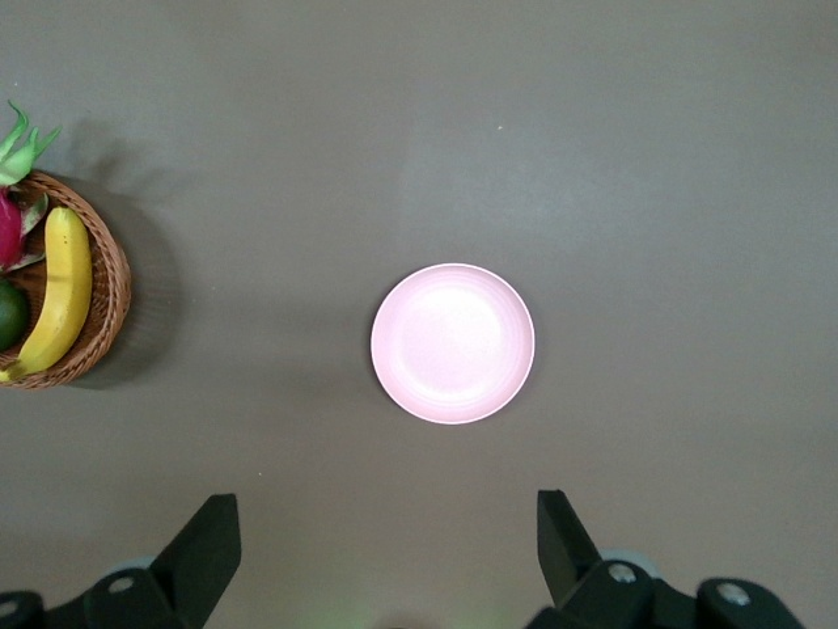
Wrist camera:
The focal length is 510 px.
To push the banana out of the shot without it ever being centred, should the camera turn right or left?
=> right
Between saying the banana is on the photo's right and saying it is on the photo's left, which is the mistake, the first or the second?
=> the first
